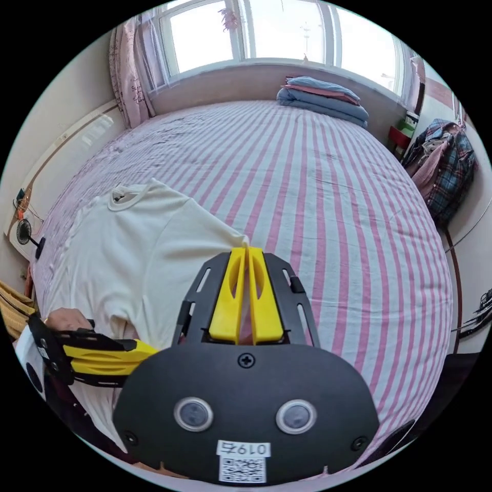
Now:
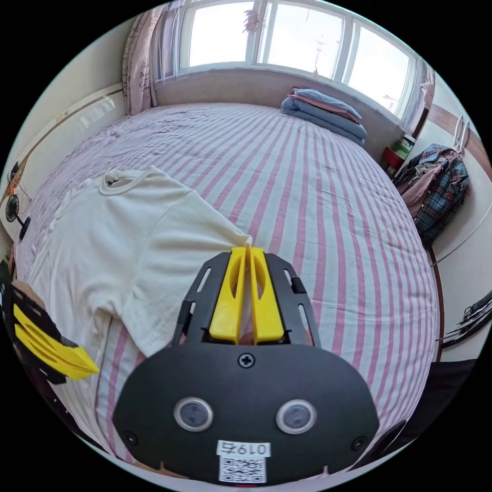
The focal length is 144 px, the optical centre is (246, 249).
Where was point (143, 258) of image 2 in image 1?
[150, 267]
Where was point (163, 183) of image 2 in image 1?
[164, 194]
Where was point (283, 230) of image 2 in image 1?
[279, 229]
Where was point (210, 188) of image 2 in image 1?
[208, 194]
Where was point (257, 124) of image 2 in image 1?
[253, 121]
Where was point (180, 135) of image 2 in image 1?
[178, 143]
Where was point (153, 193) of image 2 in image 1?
[156, 205]
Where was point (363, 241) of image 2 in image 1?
[368, 232]
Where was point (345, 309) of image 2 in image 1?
[347, 307]
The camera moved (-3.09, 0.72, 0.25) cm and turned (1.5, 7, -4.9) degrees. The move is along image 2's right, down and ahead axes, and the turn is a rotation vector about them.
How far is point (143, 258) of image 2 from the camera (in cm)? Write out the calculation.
Match in image 1: (150, 267)
Lens distortion: too large to triangulate
Depth ≈ 17.6 cm
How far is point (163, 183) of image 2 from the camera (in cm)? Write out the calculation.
Match in image 1: (164, 194)
Lens distortion: too large to triangulate
Depth ≈ 25.5 cm
